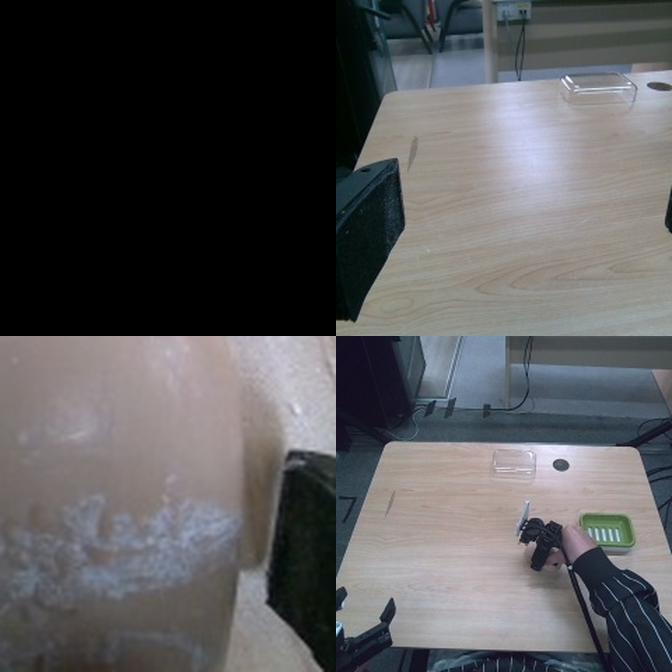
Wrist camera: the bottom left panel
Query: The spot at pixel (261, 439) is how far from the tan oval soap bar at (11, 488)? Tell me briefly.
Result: Around 5.1 cm.
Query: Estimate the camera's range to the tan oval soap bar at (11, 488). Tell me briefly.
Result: The camera is 6.5 cm from the tan oval soap bar at (11, 488).
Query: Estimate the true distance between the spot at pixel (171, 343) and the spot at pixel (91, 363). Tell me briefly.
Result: Straight line: 0.9 cm.
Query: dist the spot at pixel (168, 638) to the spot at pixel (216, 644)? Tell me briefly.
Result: About 0.8 cm apart.
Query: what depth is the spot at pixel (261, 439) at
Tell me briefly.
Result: 10.8 cm from the camera.
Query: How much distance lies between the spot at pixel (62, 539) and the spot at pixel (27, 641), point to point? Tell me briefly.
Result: Roughly 1.2 cm in a straight line.
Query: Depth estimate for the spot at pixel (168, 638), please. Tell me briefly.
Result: It's 7.7 cm away.
